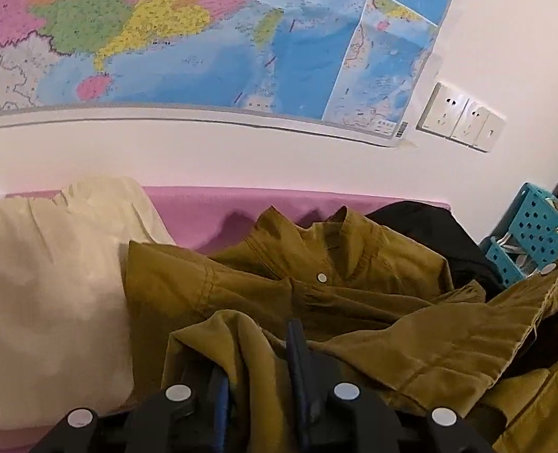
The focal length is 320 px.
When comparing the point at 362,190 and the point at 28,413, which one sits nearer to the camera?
the point at 28,413

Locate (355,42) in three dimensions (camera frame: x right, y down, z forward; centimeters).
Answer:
(9.0, -21.1, 31.7)

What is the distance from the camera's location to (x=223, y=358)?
0.295 feet

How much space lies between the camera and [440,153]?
1.627 ft

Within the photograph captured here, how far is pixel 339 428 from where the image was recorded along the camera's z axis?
2.58 inches

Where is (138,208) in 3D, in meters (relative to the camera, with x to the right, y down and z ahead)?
(-0.136, -0.019, 0.290)

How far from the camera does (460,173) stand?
1.812 feet

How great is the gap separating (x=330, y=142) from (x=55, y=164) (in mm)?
339

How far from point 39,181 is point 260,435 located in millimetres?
367

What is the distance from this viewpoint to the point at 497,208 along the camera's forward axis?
713mm

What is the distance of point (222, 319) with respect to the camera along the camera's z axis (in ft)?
0.352

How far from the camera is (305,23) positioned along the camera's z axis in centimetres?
28.6

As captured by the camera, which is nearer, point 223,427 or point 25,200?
point 223,427

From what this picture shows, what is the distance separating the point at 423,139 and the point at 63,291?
0.506 m

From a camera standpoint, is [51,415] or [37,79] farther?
[37,79]

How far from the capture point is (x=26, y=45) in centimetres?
19.2

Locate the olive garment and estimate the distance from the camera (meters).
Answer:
(237, 283), 0.240 meters

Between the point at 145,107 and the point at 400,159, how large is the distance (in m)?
0.375

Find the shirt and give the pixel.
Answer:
(309,288)
